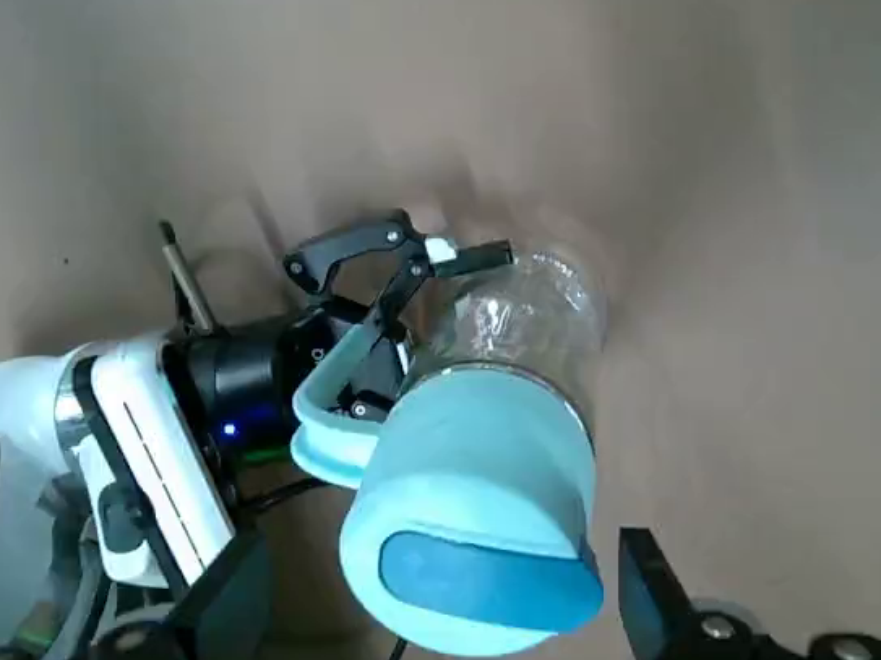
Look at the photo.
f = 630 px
Prompt: Can you tell me how I should move the hand, sideways, vertically and forward or back, to get to the light-blue lid at pixel (472,485)? Measure in centimetres.
Response: right by 1, up by 2 and back by 1

